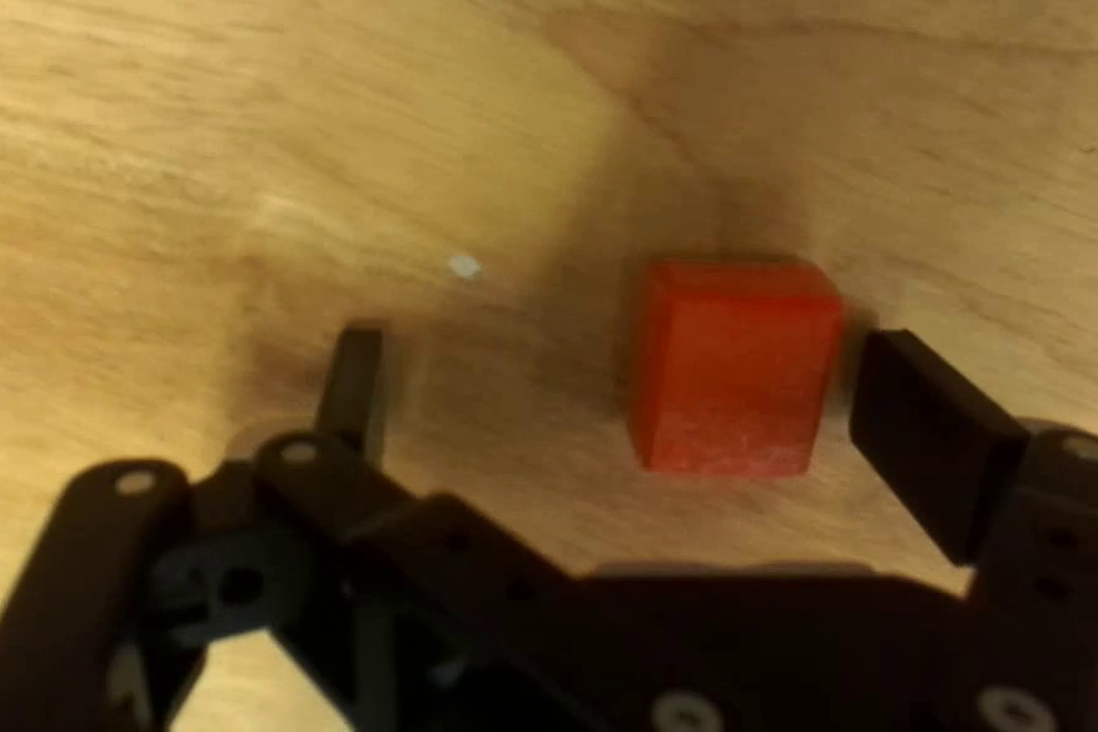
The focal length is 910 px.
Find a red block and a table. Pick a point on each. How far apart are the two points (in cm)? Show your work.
Red block: at (738, 376), depth ≈ 14.2 cm
Table: at (80, 27), depth ≈ 13.9 cm
Difference across the image ≈ 11.5 cm
Depth difference = 14.2 - 13.9 = 0.3 cm
Distance = √(difference across the image² + depth difference²) = √(11.5² + 0.3²) = 11.5 cm
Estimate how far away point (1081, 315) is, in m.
0.157
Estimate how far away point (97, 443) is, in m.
0.167
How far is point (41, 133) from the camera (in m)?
0.145
